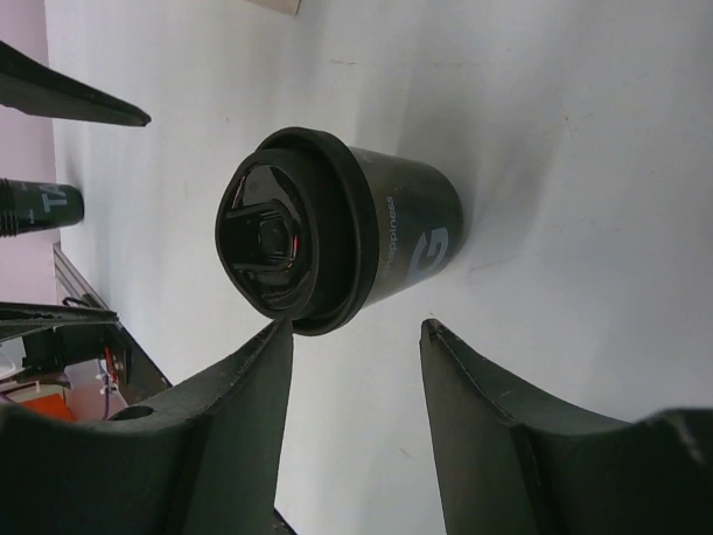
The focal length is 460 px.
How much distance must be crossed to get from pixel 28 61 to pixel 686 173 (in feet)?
0.86

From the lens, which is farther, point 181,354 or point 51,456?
point 181,354

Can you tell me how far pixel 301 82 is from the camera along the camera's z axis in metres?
0.33

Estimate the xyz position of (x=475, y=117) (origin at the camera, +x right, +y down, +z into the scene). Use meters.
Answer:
(0.062, -0.078, 0.236)

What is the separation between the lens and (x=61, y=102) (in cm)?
19.8

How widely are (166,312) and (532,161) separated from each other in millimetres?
470

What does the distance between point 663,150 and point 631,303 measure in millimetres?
64

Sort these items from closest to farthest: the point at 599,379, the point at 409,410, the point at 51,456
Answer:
the point at 51,456, the point at 599,379, the point at 409,410

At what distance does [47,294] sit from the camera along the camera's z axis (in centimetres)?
93.1

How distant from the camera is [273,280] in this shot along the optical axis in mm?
192

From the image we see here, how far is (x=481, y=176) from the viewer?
238 millimetres

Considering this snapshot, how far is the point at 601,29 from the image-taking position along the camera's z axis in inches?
7.50

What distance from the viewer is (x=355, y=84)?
11.46 inches

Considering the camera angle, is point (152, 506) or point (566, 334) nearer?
point (152, 506)

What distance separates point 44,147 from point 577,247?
93.2 centimetres

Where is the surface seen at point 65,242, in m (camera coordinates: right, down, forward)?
(-0.543, -0.047, 0.849)

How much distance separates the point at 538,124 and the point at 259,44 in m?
0.24

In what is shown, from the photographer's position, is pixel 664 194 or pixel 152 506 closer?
pixel 152 506

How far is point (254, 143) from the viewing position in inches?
14.75

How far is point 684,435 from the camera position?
33mm

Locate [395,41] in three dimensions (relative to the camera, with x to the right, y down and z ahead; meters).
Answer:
(0.022, -0.131, 0.266)

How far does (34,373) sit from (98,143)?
33.0 cm

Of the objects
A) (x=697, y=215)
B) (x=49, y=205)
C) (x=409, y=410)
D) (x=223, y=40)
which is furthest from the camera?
(x=49, y=205)
